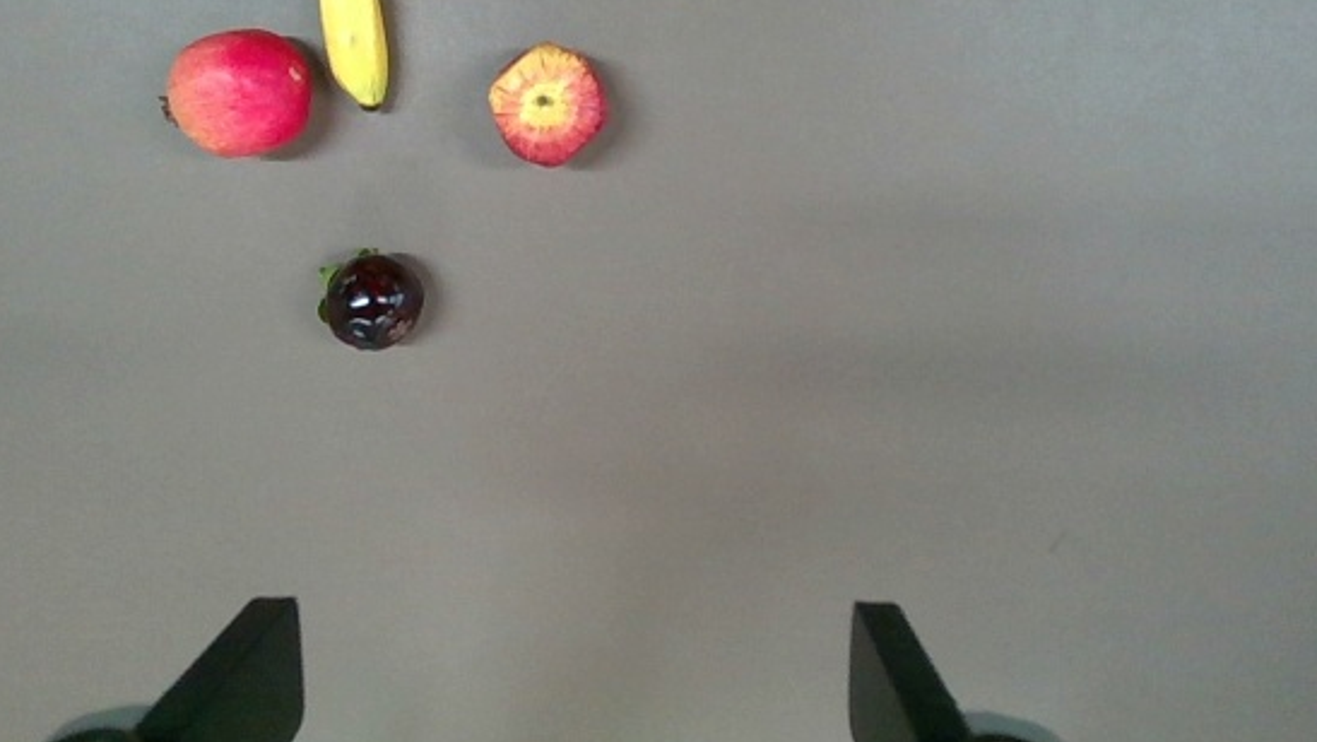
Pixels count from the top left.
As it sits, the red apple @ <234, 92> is 7 centimeters tall.
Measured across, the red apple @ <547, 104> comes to 6 centimeters.
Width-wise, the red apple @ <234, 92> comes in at 8 centimeters.
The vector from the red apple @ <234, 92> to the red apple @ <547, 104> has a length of 18 centimeters.
